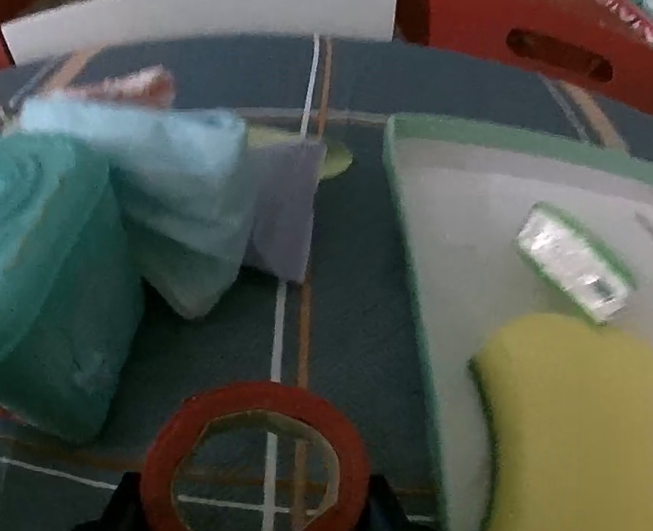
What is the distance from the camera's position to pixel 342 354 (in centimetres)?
16.6

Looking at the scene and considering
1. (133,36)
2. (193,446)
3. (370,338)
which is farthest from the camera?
(133,36)

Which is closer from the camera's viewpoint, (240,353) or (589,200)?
(240,353)

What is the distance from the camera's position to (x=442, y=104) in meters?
0.290

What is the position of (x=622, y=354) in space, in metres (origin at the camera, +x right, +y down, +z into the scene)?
(0.108, 0.025, 0.138)

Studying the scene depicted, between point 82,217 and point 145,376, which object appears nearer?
point 82,217

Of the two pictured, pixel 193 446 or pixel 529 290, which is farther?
pixel 529 290

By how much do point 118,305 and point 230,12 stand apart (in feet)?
1.152

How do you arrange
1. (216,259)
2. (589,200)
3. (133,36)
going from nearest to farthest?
(216,259), (589,200), (133,36)

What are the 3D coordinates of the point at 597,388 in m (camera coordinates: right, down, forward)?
(0.092, 0.034, 0.129)

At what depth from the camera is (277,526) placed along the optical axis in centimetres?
12.6

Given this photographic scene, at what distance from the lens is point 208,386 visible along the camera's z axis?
0.508 ft

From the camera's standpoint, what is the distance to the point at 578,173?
0.775 feet

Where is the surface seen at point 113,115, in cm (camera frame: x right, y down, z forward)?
(-6.5, -5.1, 13.0)

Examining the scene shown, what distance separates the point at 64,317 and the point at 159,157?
2.15 inches

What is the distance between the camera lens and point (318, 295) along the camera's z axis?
18.2 centimetres

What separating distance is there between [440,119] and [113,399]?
0.635 ft

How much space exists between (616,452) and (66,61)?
46.4 cm

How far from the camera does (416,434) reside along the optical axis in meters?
0.148

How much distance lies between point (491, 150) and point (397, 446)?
0.161 m

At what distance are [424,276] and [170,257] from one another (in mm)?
101

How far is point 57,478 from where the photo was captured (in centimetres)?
12.7

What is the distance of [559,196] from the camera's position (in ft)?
0.769
